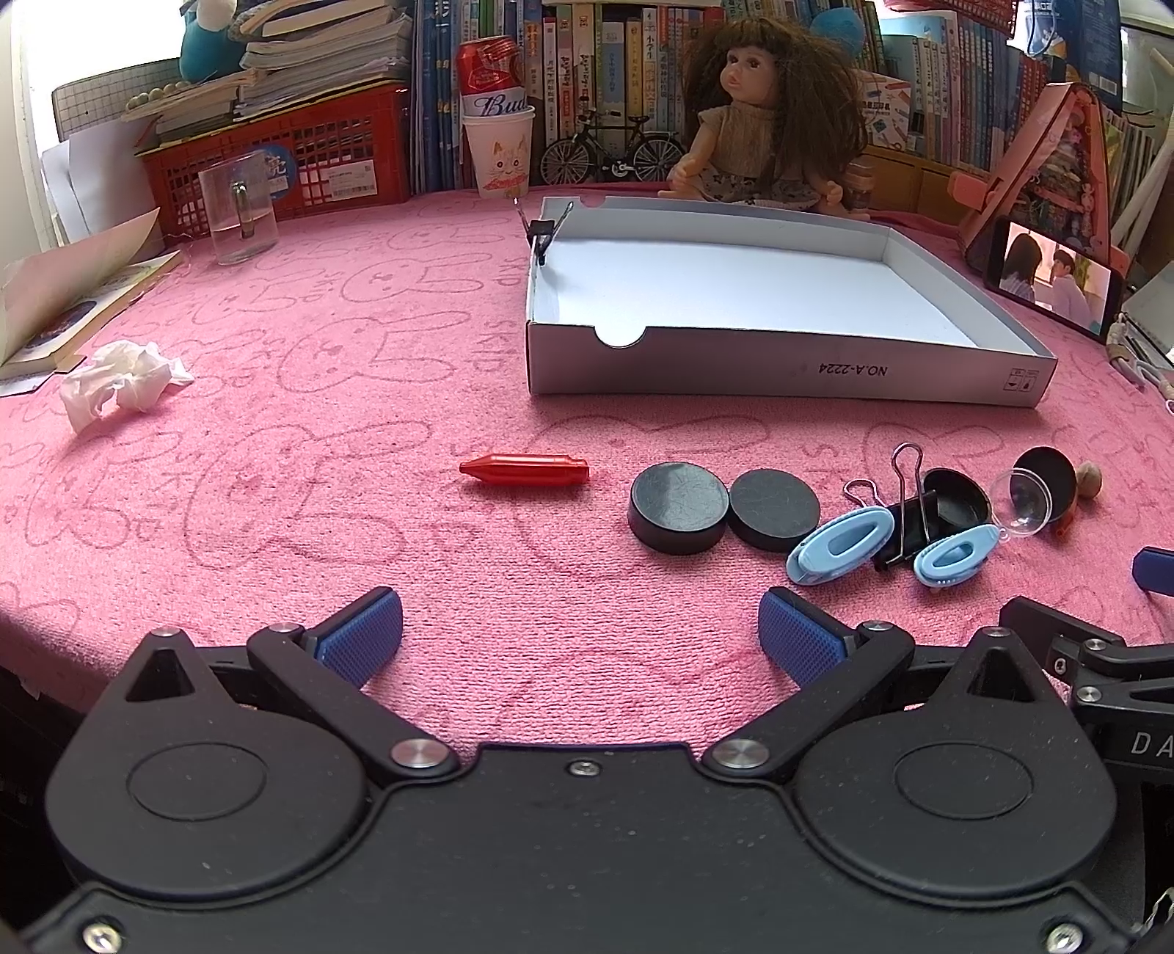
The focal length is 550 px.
(1) Reading the picture as a north-up map, is the black cap at [679, 505] further south than the black binder clip at [540, 233]?
Solution: yes
(2) Suppose the robot spins its wrist half a turn around the camera's viewing axis. Would the black binder clip at [540, 233] then appear right or left of the light blue clip at [853, 538]?
Solution: right
(3) Does the right side of the frame lie nearer to the light blue clip at [853, 538] than the left side does?
Solution: yes
(4) Sorting the black cap at [679, 505] and the black binder clip at [540, 233] by pixel row counted from the top, smallest first, which ends up first in the list: the black cap at [679, 505] or the black binder clip at [540, 233]?
Solution: the black binder clip
(5) If someone denied that the black cap at [679, 505] is farther from the camera than the black binder clip at [540, 233], would they be wrong or right?
Solution: right
